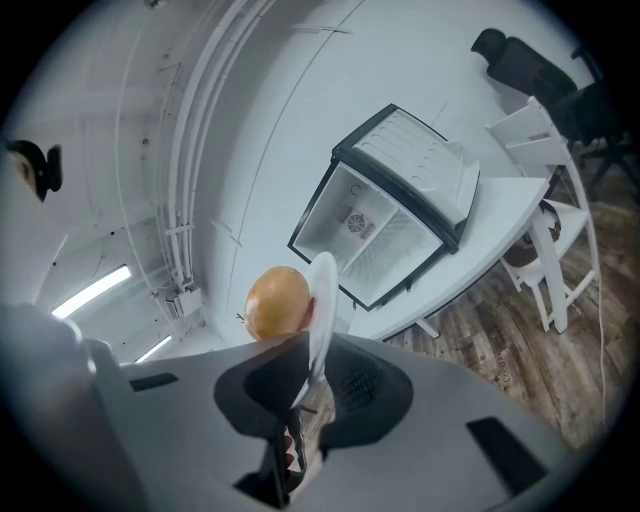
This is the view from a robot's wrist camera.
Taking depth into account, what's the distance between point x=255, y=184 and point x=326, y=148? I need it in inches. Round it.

~31 inches

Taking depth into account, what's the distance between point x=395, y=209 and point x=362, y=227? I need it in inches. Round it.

~9 inches

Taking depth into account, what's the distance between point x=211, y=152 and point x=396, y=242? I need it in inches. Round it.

~86 inches

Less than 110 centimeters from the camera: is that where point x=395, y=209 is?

yep

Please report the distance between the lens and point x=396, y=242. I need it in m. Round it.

~0.64 meters

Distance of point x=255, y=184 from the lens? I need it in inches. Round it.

~55 inches

